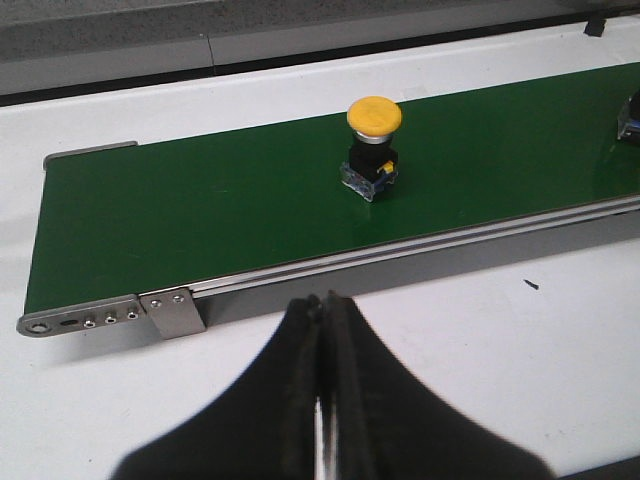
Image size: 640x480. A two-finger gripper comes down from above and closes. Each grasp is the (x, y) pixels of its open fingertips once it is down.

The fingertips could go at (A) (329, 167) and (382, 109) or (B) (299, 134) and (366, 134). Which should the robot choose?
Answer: A

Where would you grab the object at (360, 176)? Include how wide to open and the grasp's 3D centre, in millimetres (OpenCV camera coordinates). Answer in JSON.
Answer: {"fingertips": [[331, 140], [412, 147]], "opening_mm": 60, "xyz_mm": [38, -56, 366]}

